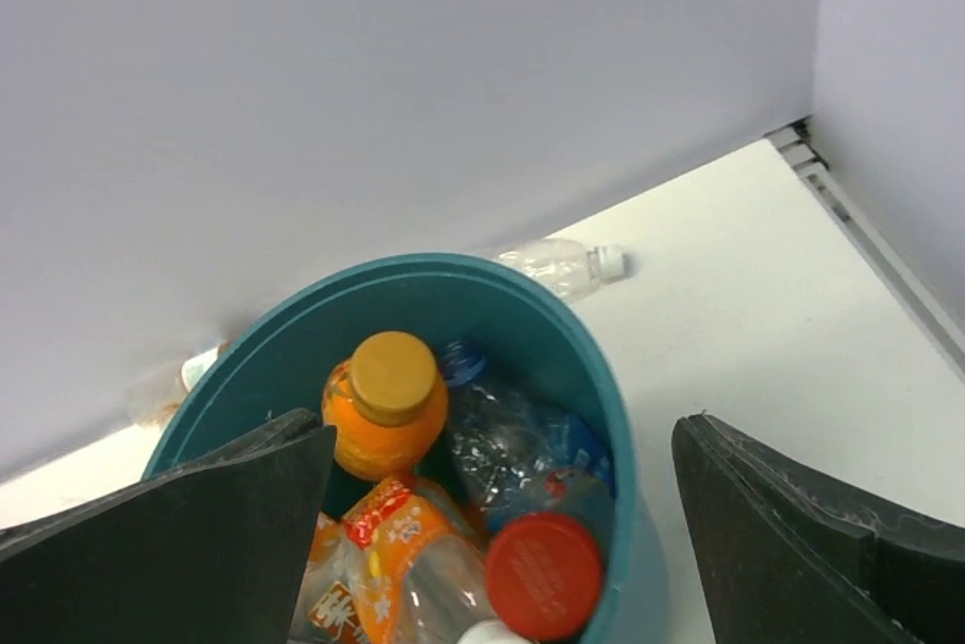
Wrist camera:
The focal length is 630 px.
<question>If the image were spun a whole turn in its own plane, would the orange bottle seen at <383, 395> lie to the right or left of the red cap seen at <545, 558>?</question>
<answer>left</answer>
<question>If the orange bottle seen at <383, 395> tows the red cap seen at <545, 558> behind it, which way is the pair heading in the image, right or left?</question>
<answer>left</answer>
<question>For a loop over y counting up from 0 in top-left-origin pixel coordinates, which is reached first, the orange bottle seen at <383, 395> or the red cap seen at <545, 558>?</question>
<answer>the orange bottle</answer>
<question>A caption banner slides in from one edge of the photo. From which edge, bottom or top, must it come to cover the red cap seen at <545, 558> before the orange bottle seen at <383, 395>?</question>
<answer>bottom</answer>
